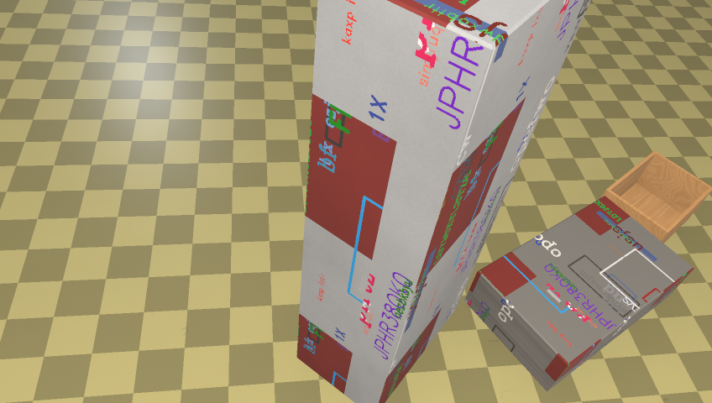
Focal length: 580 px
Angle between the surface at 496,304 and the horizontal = 90°
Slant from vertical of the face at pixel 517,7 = 90°
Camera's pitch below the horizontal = 48°
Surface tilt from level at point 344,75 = 90°
